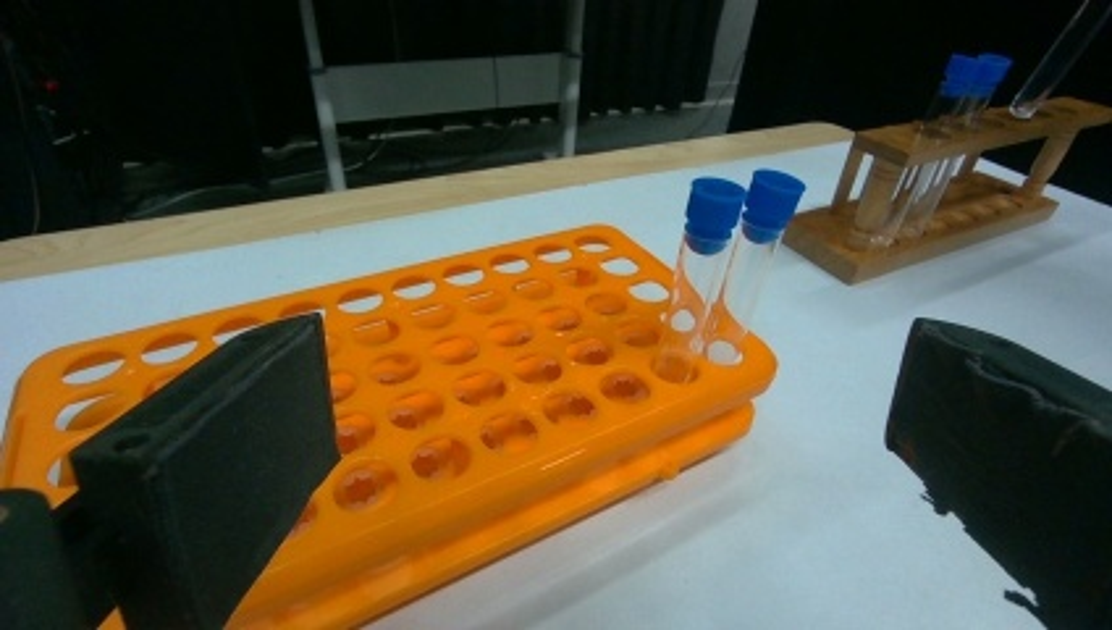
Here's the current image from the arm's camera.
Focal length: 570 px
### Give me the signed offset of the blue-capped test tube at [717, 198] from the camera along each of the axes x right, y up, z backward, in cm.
[4.7, 3.4, -16.3]

